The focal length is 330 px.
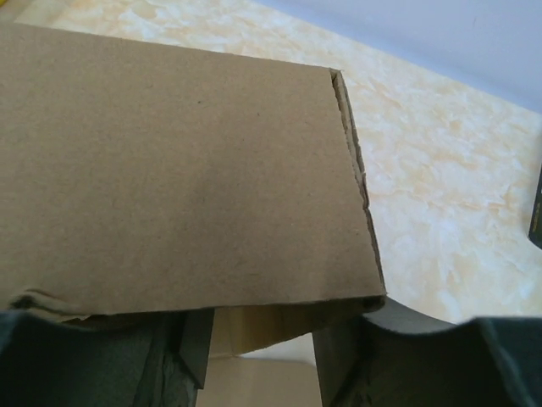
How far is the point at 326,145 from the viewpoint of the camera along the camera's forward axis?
87 mm

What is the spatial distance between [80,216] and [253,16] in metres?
0.377

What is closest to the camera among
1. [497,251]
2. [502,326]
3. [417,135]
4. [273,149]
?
[502,326]

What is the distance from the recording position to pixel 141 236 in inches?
2.66

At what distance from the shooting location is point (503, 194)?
1.128 ft

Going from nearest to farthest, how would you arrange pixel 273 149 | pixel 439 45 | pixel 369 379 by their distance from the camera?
pixel 369 379 < pixel 273 149 < pixel 439 45

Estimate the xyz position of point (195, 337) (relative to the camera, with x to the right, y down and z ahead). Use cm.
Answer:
(-2.2, 3.7, 9.4)

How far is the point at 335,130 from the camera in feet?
0.297

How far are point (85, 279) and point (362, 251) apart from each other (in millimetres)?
56

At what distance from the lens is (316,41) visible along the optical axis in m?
0.381

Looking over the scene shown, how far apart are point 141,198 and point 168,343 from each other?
3.1 centimetres

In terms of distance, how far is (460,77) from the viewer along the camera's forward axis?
16.53 inches

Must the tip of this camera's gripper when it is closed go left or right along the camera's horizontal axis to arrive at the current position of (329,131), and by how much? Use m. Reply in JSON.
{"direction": "right", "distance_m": 0.020}

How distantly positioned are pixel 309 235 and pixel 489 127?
16.32 inches

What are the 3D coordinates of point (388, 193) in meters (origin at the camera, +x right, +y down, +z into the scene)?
(0.108, -0.012, 0.306)

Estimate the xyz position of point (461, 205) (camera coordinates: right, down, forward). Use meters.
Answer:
(0.186, -0.001, 0.322)

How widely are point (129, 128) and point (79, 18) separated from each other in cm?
31.9

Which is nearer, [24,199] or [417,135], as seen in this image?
[24,199]

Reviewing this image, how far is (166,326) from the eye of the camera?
0.221 feet

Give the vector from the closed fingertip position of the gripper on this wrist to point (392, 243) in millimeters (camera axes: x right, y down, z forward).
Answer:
(108, 12, 134)

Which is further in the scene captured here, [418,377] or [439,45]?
[439,45]

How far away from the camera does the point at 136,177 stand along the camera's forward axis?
73 mm

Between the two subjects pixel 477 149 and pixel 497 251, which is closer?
pixel 497 251

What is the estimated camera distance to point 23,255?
2.46 inches

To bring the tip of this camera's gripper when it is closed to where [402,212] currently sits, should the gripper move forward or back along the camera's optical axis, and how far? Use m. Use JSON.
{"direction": "forward", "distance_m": 0.151}

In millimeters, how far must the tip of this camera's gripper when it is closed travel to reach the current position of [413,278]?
178

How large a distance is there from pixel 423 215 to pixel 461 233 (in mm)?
40
